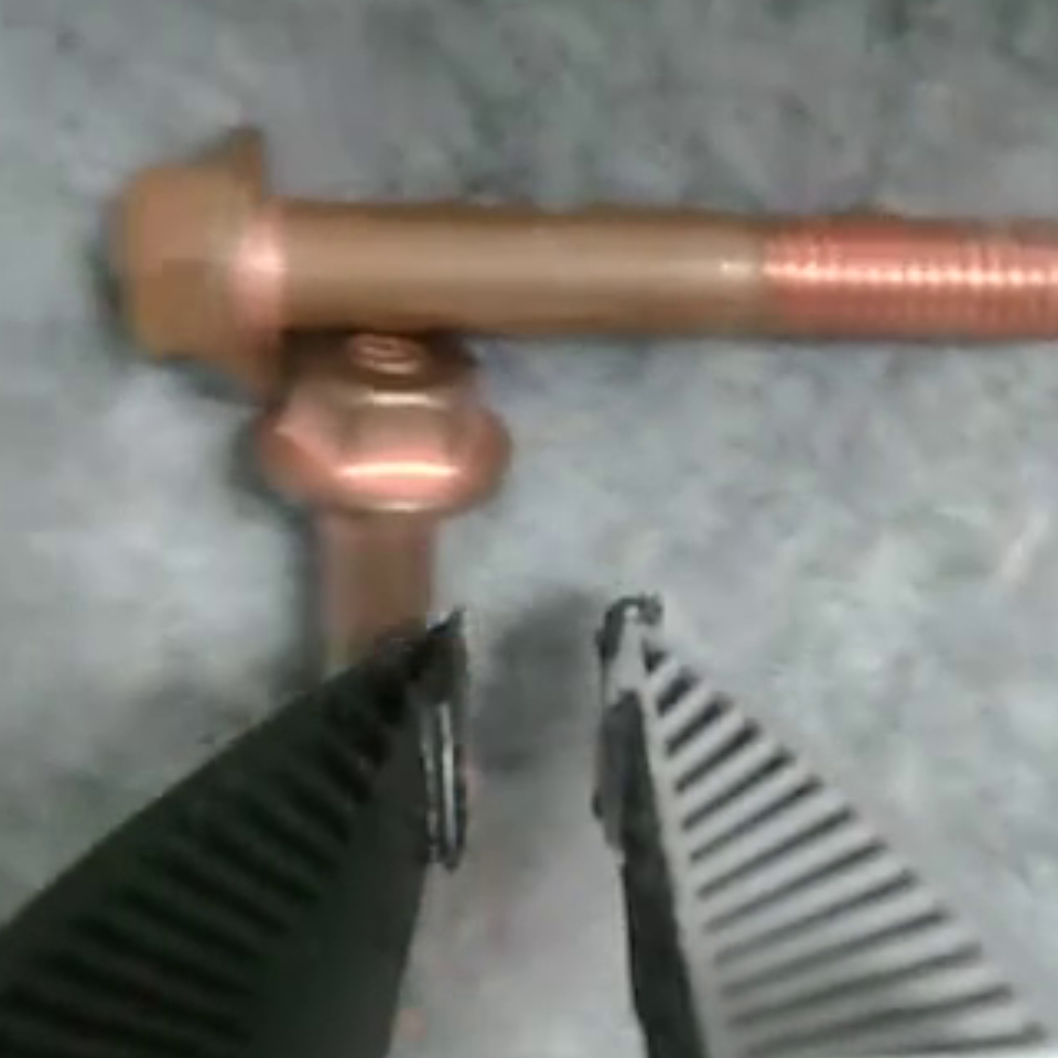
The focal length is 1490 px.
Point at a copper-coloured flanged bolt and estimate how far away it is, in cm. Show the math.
Location: (226, 269)
Endpoints: (112, 243), (952, 340)
Size in pixels = sqrt((952 - 112)**2 + (340 - 243)**2) = 846 px
Actual size ~ 6.6 cm
Depth = focal length * actual size / size in pixels = 1490 * 6.6 / 846 = 11.6 cm
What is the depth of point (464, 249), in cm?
11.3
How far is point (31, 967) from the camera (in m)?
0.088
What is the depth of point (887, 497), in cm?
12.7
